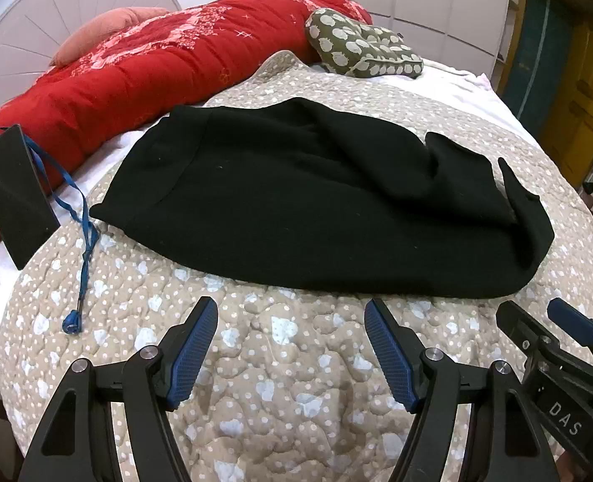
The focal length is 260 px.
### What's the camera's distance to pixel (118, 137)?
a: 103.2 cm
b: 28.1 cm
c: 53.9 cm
b

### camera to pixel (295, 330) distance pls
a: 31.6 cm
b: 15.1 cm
b

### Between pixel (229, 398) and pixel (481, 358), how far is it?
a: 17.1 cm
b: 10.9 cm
a

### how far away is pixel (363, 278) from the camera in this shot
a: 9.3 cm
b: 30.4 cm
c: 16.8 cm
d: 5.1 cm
c

